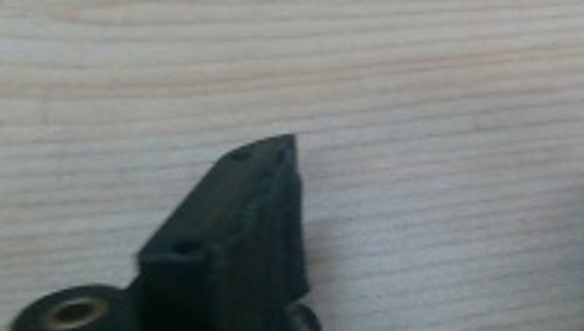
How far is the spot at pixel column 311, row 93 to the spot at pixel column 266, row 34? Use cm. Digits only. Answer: 1.7
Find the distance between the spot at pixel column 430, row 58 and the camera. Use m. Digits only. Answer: 0.123
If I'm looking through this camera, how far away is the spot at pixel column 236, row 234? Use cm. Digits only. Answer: 7.2
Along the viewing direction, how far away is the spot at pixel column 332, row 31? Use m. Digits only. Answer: 0.130
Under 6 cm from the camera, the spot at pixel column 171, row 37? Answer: No
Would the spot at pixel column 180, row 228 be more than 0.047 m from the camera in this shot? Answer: Yes
